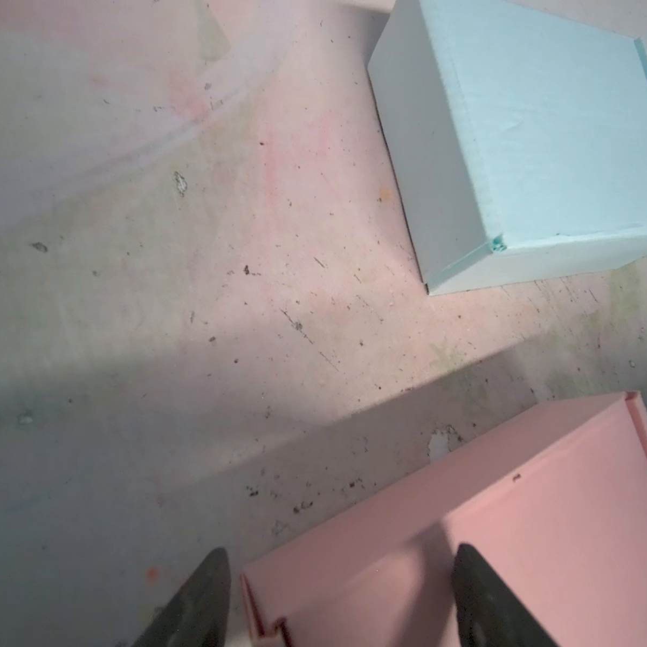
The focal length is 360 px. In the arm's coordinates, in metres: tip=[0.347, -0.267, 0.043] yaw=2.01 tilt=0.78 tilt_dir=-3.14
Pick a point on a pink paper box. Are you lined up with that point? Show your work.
Pink paper box: pixel (558, 495)
Where the gripper would land if it went straight down: (335, 564)
Gap right in the picture ≈ 0.075 m
Gap up in the picture ≈ 0.013 m
Picture right, in the arm's axes = (cos(yaw), sin(yaw)) = (cos(2.01), sin(2.01)) = (-0.425, 0.905)
Picture up, in the arm's axes = (-sin(yaw), cos(yaw)) = (-0.905, -0.425)
Move = gap right × picture right + gap up × picture up = 0.075 × (-0.425, 0.905) + 0.013 × (-0.905, -0.425) = (-0.044, 0.062) m
Target = tip + move = (0.347, -0.267) + (-0.044, 0.062) = (0.303, -0.205) m
Length of the move = √((-0.044)² + 0.062²) = 0.076 m
Lined up (within 0.02 m)? 0.076 ≥ 0.02, so no
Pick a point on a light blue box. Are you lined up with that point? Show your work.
Light blue box: pixel (537, 160)
Where the gripper would land if it went straight down: (335, 564)
Gap right in the picture ≈ 0.082 m
Gap up in the picture ≈ 0.130 m
Picture right, in the arm's axes = (cos(yaw), sin(yaw)) = (cos(2.01), sin(2.01)) = (-0.425, 0.905)
Picture up, in the arm's axes = (-sin(yaw), cos(yaw)) = (-0.905, -0.425)
Move = gap right × picture right + gap up × picture up = 0.082 × (-0.425, 0.905) + 0.130 × (-0.905, -0.425) = (-0.152, 0.019) m
Target = tip + move = (0.347, -0.267) + (-0.152, 0.019) = (0.195, -0.248) m
Length of the move = √((-0.152)² + 0.019²) = 0.153 m
Lined up (within 0.02 m)? 0.153 ≥ 0.02, so no
